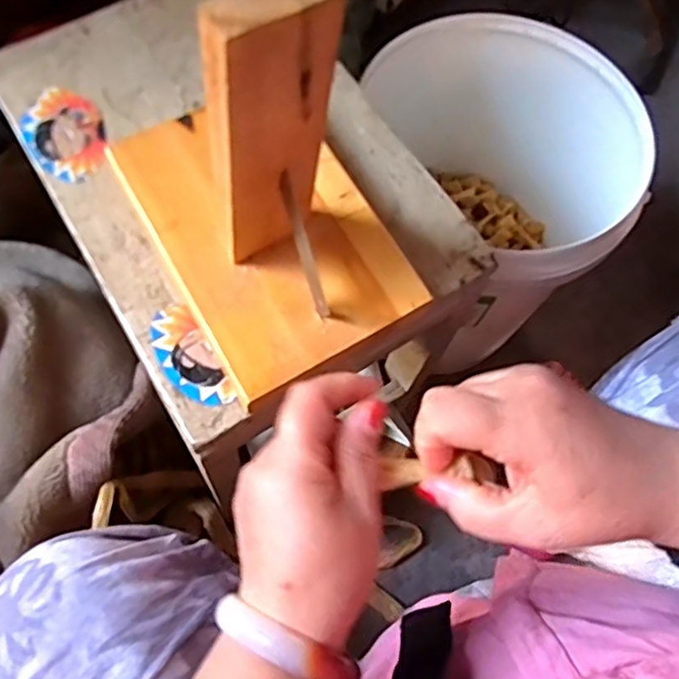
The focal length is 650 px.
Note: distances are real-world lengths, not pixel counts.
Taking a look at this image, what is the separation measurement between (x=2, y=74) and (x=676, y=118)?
101.7cm

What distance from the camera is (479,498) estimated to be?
0.990 ft

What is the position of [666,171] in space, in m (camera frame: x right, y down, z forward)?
(0.511, -0.264, 1.041)

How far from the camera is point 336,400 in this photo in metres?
0.31

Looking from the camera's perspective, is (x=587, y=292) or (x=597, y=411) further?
(x=587, y=292)

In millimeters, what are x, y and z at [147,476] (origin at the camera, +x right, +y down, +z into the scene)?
(-221, 157, 730)

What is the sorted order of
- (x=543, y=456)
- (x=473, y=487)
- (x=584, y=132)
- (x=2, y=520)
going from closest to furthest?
(x=543, y=456) → (x=473, y=487) → (x=2, y=520) → (x=584, y=132)

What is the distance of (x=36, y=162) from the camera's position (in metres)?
0.46

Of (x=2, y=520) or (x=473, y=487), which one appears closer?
(x=473, y=487)

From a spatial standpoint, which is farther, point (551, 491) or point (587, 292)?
point (587, 292)

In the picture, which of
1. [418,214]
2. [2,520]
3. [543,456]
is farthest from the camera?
[2,520]

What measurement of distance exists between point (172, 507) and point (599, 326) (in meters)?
0.63

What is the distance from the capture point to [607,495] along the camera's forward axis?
27.6cm

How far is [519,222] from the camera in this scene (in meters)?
0.84

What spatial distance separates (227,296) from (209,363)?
0.153 feet

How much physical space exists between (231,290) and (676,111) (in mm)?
983

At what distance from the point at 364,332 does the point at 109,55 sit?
1.024 ft

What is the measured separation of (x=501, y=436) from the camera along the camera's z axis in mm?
277

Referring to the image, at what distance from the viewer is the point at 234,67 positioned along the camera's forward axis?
25.9cm

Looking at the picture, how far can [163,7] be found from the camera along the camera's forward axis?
0.53 metres

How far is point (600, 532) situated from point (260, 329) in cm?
22.1

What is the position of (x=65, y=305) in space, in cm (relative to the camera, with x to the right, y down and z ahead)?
(-27.0, -3.3, 62.0)

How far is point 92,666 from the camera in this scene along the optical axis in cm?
33.1
